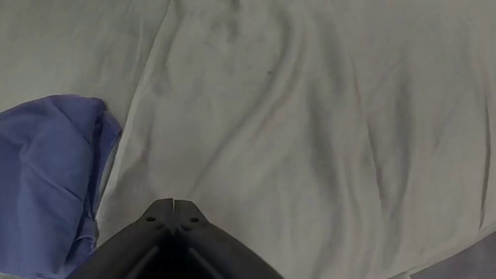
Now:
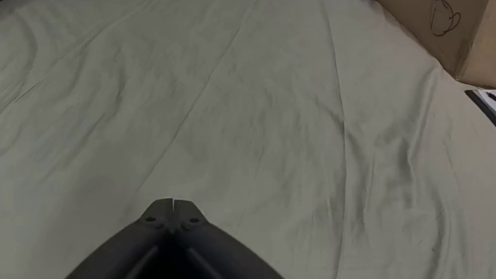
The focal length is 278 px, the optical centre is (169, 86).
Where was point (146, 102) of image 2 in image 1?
[26, 46]
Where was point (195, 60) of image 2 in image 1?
[66, 0]
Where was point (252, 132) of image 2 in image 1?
[88, 31]
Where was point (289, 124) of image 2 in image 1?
[120, 12]
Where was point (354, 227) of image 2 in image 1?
[156, 73]
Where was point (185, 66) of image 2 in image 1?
[57, 8]
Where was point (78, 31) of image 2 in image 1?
out of view
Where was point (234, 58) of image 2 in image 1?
out of view
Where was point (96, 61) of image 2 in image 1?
[4, 37]
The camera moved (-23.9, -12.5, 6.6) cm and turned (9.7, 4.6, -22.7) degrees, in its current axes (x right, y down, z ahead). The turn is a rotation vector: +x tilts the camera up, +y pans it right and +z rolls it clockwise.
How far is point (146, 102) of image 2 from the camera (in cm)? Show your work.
In image 1: (26, 46)
Lens distortion: too large to triangulate
Depth by eye ≈ 40.6 cm
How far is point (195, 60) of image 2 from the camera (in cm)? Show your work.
In image 1: (66, 0)
Lens distortion: too large to triangulate
Depth by eye ≈ 49.7 cm
